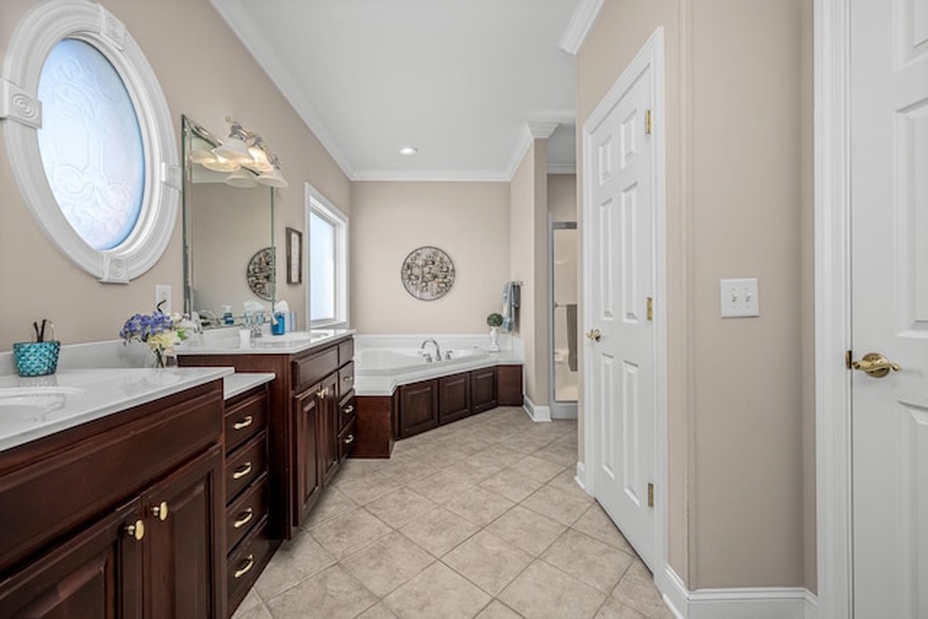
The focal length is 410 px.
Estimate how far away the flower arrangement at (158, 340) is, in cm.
136.4
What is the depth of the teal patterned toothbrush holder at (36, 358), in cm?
107.1
